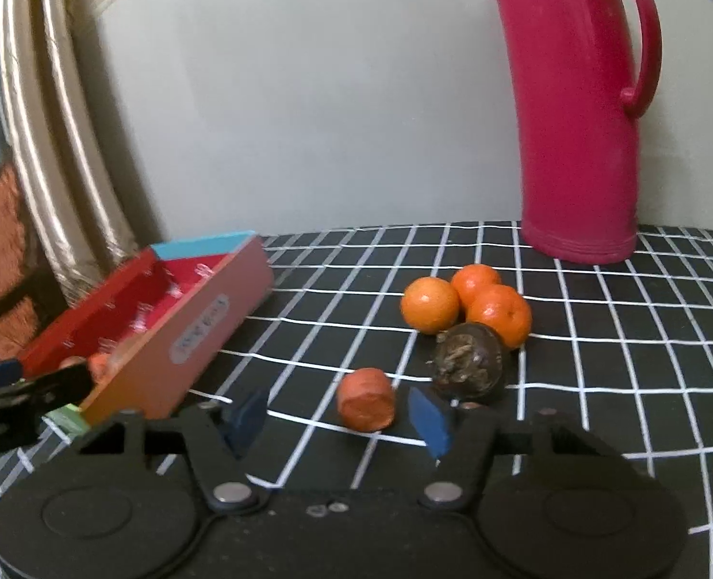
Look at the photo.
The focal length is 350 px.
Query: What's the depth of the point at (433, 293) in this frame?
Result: Around 23.3 centimetres.
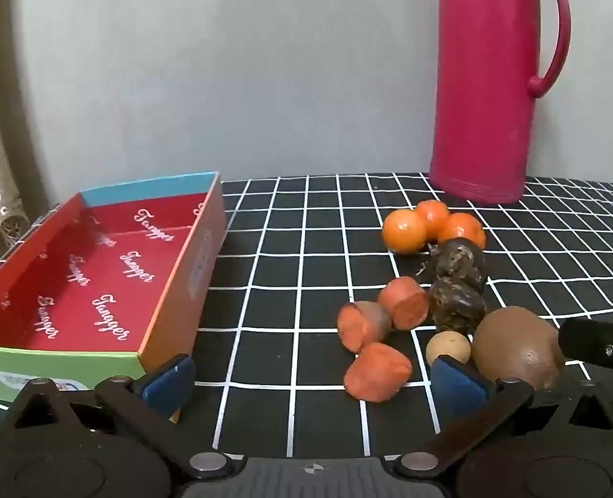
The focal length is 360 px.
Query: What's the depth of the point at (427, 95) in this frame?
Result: Around 45.5 centimetres.
